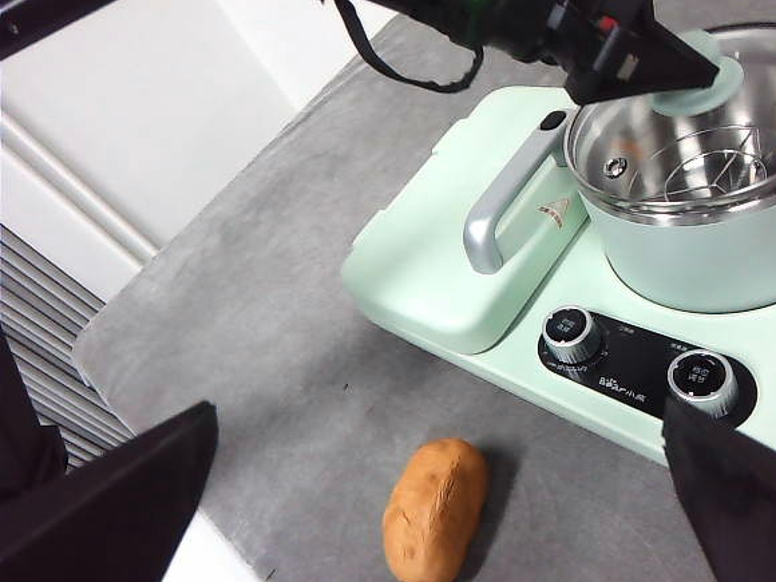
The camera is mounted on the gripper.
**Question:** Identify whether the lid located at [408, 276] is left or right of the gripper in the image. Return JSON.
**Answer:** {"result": "left"}

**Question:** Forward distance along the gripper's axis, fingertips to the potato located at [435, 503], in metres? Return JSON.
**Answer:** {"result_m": 0.194}

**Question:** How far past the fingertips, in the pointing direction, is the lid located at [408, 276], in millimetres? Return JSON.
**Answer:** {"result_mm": 328}

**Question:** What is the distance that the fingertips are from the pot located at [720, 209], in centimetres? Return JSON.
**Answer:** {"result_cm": 23.7}

